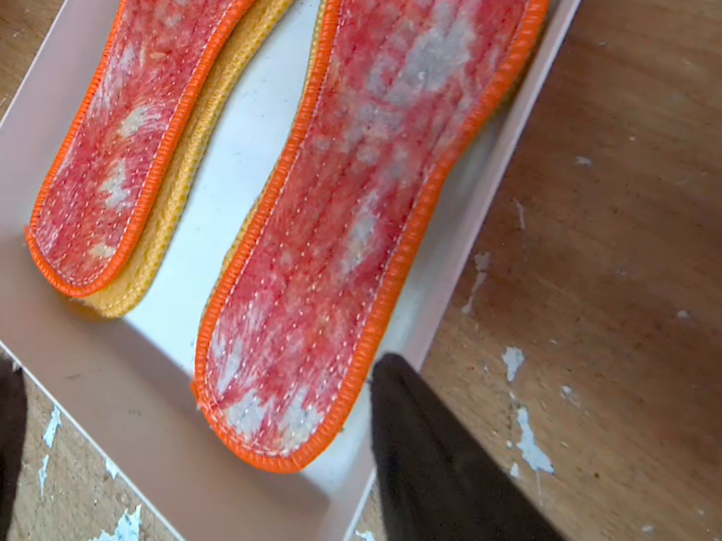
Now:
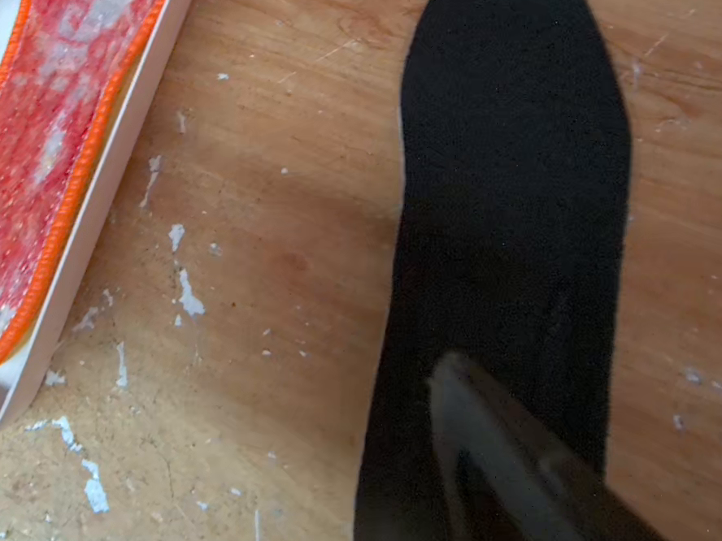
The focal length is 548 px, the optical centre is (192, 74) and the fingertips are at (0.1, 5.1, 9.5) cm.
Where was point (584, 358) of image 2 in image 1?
out of view
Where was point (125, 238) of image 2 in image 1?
[443, 347]
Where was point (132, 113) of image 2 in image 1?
[469, 210]
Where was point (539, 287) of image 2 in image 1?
out of view
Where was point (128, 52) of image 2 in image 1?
[462, 131]
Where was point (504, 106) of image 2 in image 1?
out of view
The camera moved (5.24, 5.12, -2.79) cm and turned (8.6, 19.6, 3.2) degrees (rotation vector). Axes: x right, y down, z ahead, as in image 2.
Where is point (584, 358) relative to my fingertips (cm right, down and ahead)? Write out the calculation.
In image 1: out of view, so can't triangulate
Depth by eye ≈ 17.6 cm
Right of the camera ≈ 12.7 cm
Down from the camera ≈ 8.6 cm
Offset = (right, down, depth) - fingertips = (12.7, 8.6, 17.6) - (0.1, 5.1, 9.5) = (12.6, 3.5, 8.1) cm
Between the fingers? no
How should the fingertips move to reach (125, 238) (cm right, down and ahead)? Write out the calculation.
In image 1: (443, 347)
Lens distortion: small
Corrected for the turn = (443, 347) rotated by (-8.6, -19.6, -3.2) degrees = (268, 416)
Shift in y = 416 - 238 = 178 px
Pixels from centre = 416 - 74 = 342 px
Depth = (focal length · move down - pixels from centre · move ahead) / shift = (548 · 5.12 - 342 · (-2.79)) / 178 = (2805.76 - (-954.18)) / 178 = 3759.94 / 178 = 21.1 cm
Right of the camera ≈ -2.6 cm
Down from the camera ≈ 5.9 cm
Offset = (right, down, depth) - fingertips = (-2.6, 5.9, 21.1) - (0.1, 5.1, 9.5) = (-2.7, 0.8, 11.6) cm
Between the fingers? no
